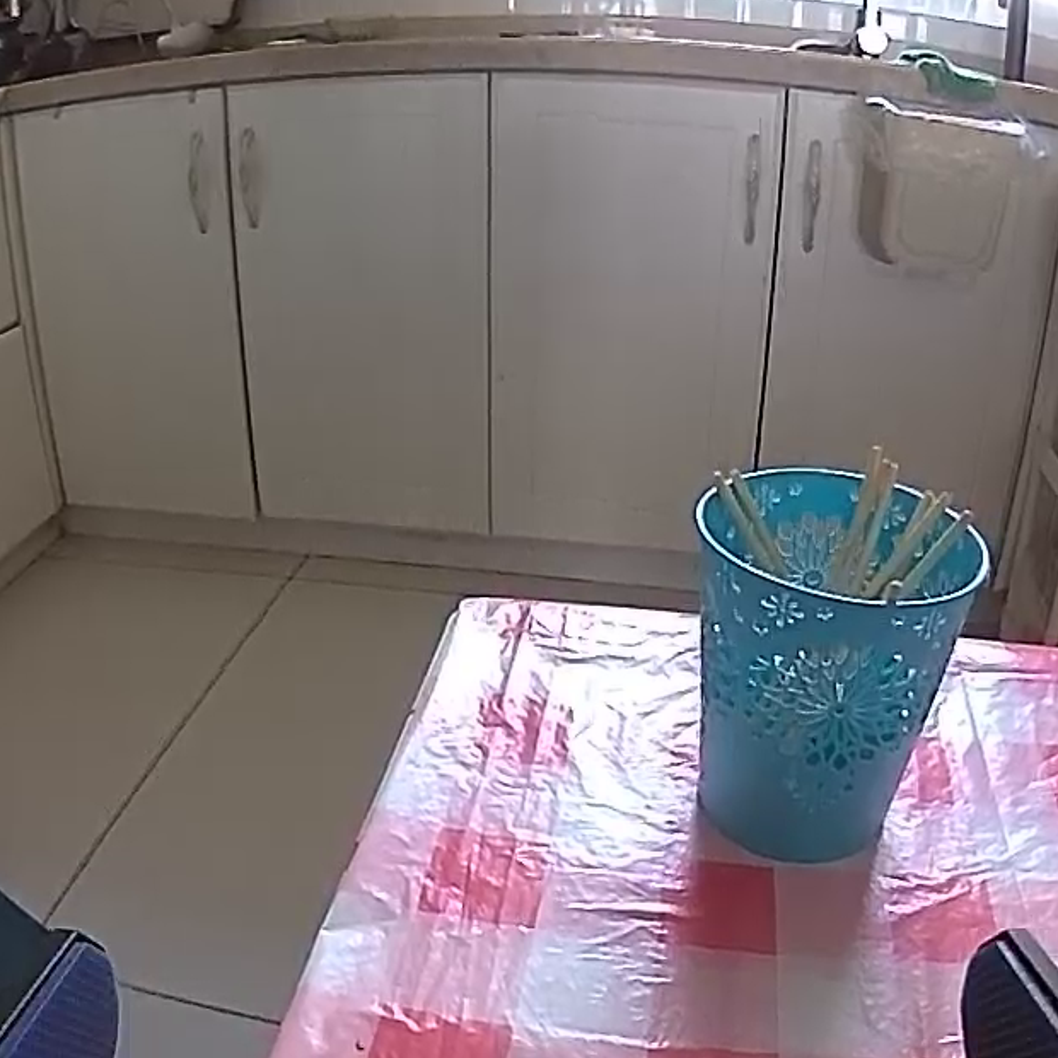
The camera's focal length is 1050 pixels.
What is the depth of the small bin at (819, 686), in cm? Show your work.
True span ≈ 11.0 cm
Edge pixels: (703, 621), (927, 714)
Apparent span = √((927 - 703)² + (714 - 621)²) = 243 px
Depth = focal length × true span / apparent span = 1050 × 11.0 / 243 = 47.5 cm
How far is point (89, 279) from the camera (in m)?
1.407
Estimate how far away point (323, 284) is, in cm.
136.6
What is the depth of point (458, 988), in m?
0.427
